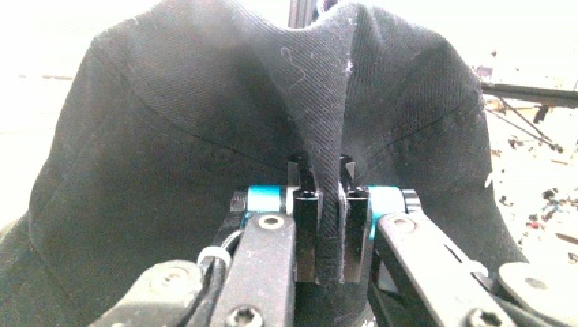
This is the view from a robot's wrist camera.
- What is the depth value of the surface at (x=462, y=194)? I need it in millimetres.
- About 133 millimetres
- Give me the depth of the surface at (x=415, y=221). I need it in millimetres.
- About 74 millimetres
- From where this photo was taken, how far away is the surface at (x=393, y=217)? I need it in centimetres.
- About 7.6 centimetres
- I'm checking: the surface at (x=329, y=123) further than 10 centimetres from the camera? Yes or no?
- No
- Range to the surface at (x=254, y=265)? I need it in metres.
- About 0.060 metres
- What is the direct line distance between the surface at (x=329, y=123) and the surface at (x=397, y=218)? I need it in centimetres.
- About 3.2 centimetres
